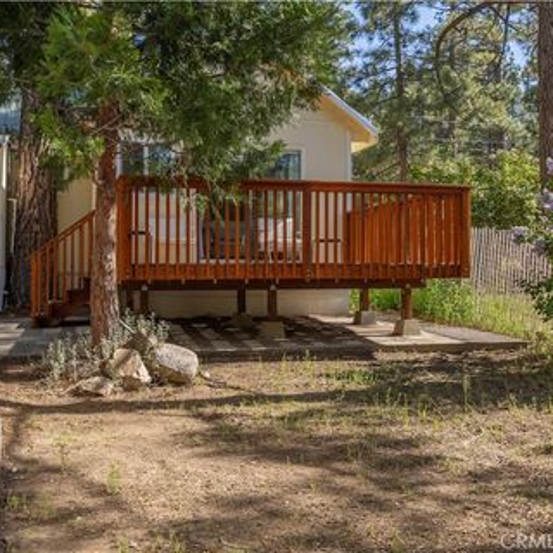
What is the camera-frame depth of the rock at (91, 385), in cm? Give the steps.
Edge pixels: (73, 386), (115, 386)
Actual size across the line of sight ≈ 35.3 cm
Size in the image = 115 − 73 = 42 px
Focal length ≈ 710 px
Distance from the camera = focal length × actual size / size in the image = 710 × 35.3 / 42 = 596.7 cm
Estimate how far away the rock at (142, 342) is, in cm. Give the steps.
Edge pixels: (130, 335), (154, 348)
Actual size across the line of sight ≈ 24.7 cm
Size in the image = √((154 − 130)² + (348 − 335)²) = 27 px
Distance from the camera = focal length × actual size / size in the image = 710 × 24.7 / 27 = 649.5 cm
